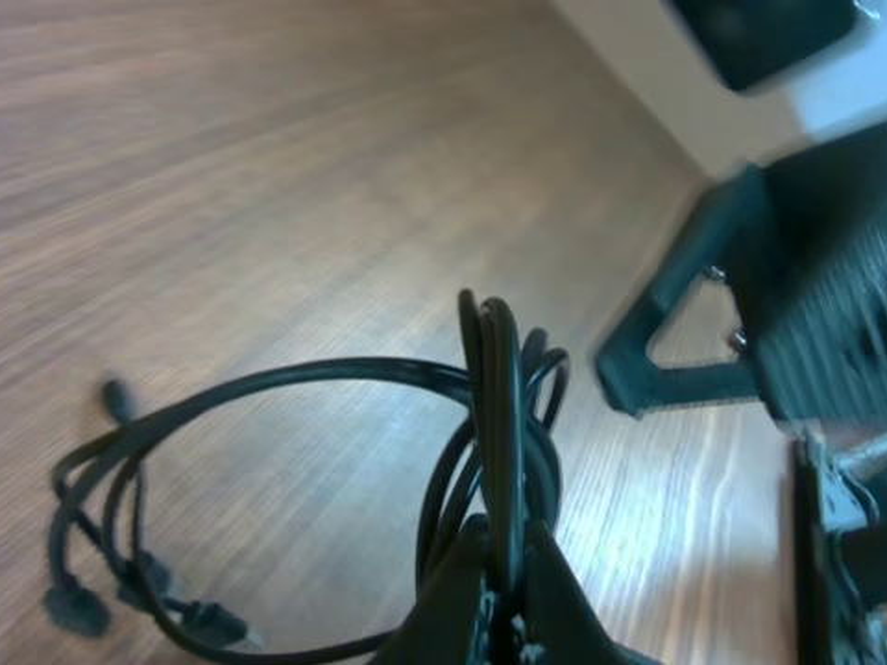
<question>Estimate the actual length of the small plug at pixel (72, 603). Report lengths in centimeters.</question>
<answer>Approximately 2.1 centimeters</answer>
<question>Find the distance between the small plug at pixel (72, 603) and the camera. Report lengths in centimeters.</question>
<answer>Approximately 19.1 centimeters</answer>
